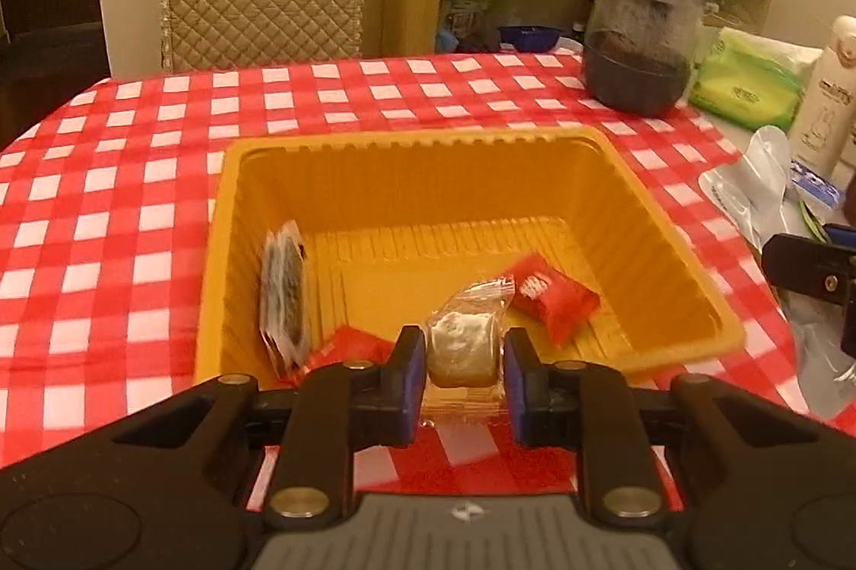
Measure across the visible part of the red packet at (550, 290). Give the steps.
Real span ≈ 3.5 cm
Opposite edges: (528, 316), (564, 274)
Span in the image = √((564 - 528)² + (316 - 274)²) = 55 px
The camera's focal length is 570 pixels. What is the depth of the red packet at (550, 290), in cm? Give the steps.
Depth = focal length · real span / span in the image = 570 · 3.5 / 55 = 36.3 cm
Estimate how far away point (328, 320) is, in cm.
33.3
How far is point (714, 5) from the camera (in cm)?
130.4
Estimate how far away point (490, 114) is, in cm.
55.6
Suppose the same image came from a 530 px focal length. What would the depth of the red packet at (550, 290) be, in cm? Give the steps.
Depth = focal length · real span / span in the image = 530 · 3.5 / 55 = 33.7 cm
